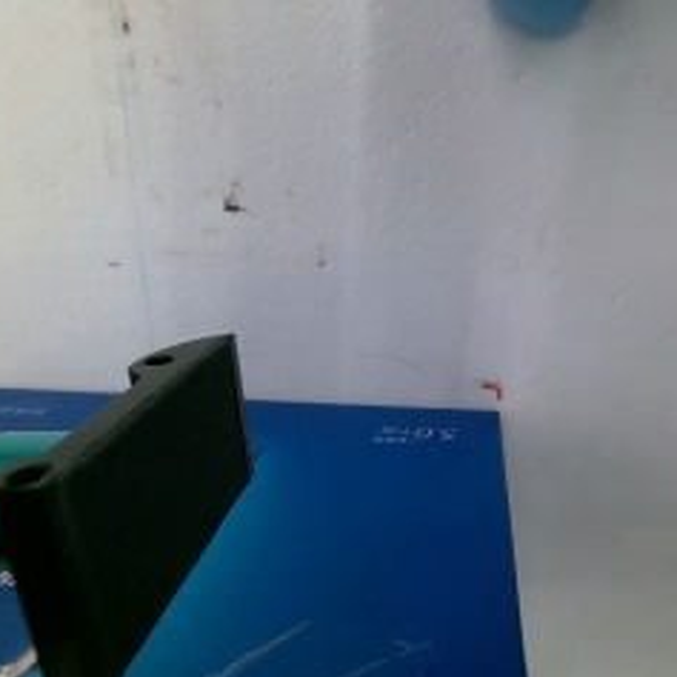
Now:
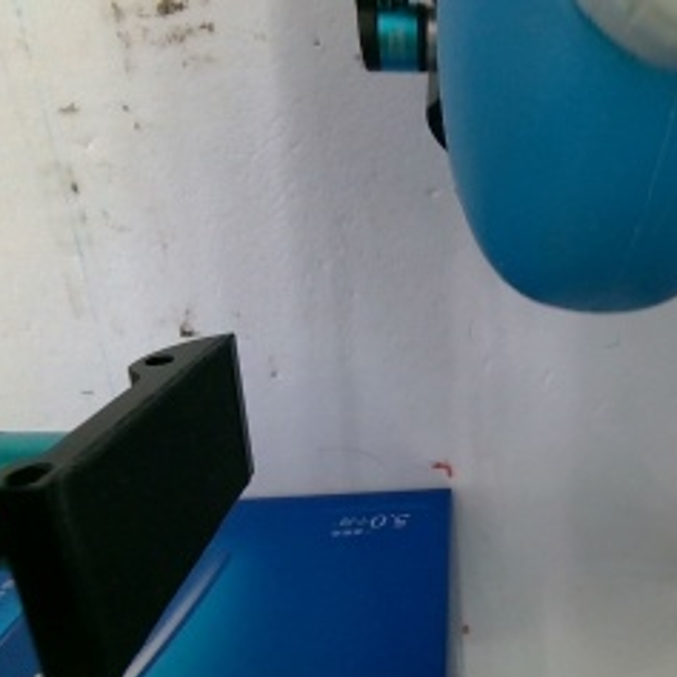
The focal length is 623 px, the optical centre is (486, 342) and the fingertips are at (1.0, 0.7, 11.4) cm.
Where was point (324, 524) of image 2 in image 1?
[365, 429]
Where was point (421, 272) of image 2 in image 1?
[497, 166]
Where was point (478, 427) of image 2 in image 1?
[537, 346]
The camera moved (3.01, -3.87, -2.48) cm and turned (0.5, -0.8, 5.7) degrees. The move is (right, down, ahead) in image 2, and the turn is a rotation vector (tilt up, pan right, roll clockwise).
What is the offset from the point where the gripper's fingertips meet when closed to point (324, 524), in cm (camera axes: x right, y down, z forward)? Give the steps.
In image 1: (365, 429)
Lens distortion: small
Corrected for the turn = (365, 429) rotated by (-0.5, 0.8, -5.7) degrees = (383, 445)
Shift in y = 445 - 524 = -79 px
Pixels from centre = 445 - 342 = 103 px
Depth = (focal length * move down - pixels from centre * move ahead) / shift = (623 * (-3.87) - 103 * (-2.48)) / (-79) = (-2411.01 - (-255.44)) / (-79) = -2155.57 / (-79) = 27.3 cm
Right of the camera = (x - centre x) * depth / focal length = (324 - 486) * 27.3 / 623 = -7.1 cm
Down from the camera = (y - centre y) * depth / focal length = (524 - 342) * 27.3 / 623 = 8.0 cm
From the fingertips = (right, down, depth) - fingertips = (-7.1, 8.0, 27.3) - (1.0, 0.7, 11.4) = (-8.1, 7.3, 15.9) cm
Between the fingers? no
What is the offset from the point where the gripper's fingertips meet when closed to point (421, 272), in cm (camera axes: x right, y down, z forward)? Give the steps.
In image 1: (497, 166)
Lens distortion: small
Corrected for the turn = (497, 166) rotated by (-0.5, 0.8, -5.7) degrees = (488, 171)
Shift in y = 171 - 272 = -101 px
Pixels from centre = 171 - 342 = -171 px
Depth = (focal length * move down - pixels from centre * move ahead) / shift = (623 * (-3.87) - (-171) * (-2.48)) / (-101) = (-2411.01 - 424.08) / (-101) = -2835.09 / (-101) = 28.1 cm
Right of the camera = (x - centre x) * depth / focal length = (421 - 486) * 28.1 / 623 = -2.9 cm
Down from the camera = (y - centre y) * depth / focal length = (272 - 342) * 28.1 / 623 = -3.2 cm
From the fingertips = (right, down, depth) - fingertips = (-2.9, -3.2, 28.1) - (1.0, 0.7, 11.4) = (-3.9, -3.9, 16.7) cm
Between the fingers? no
